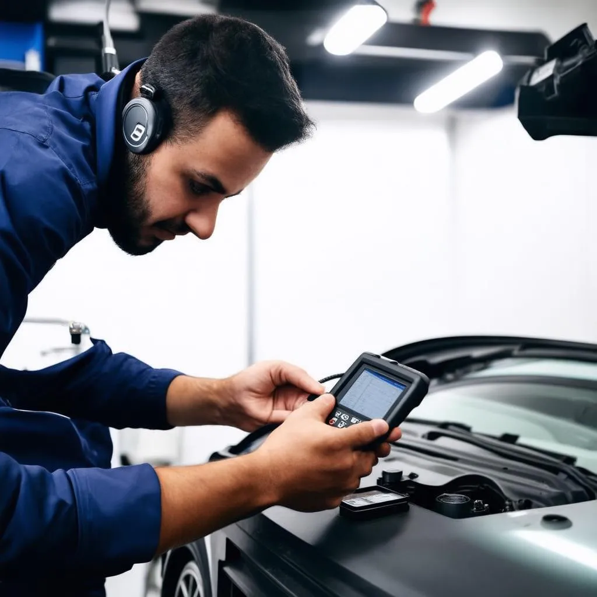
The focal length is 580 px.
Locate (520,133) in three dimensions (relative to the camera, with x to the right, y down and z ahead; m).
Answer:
(1.31, -0.97, 3.41)

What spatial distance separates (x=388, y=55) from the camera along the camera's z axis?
2885mm

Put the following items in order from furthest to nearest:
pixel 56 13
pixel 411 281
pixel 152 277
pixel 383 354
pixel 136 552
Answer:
pixel 411 281 > pixel 152 277 > pixel 56 13 > pixel 383 354 > pixel 136 552

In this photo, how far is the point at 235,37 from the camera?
0.99m

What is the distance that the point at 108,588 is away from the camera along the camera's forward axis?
2.12 metres

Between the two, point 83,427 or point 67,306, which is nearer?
point 83,427

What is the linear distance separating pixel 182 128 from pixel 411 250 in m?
3.00

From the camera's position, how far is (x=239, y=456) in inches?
31.1

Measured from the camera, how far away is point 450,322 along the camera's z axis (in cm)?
394

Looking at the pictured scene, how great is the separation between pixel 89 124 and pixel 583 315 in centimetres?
283

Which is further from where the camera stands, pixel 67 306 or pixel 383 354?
pixel 67 306

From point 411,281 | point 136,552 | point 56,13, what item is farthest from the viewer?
point 411,281

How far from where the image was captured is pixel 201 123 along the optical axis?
97cm

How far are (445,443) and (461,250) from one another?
280 centimetres

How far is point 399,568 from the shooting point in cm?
75

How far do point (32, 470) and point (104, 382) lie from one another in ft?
1.75

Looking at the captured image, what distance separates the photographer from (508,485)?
42.5 inches

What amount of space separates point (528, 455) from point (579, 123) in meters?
0.68

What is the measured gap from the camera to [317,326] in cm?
356

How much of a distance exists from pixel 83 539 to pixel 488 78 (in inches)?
121

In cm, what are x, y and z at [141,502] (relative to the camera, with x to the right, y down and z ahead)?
(-19, 25, 71)

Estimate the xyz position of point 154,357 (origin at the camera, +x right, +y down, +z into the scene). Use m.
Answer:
(-0.78, 0.32, 3.14)

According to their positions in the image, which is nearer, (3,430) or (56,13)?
(3,430)
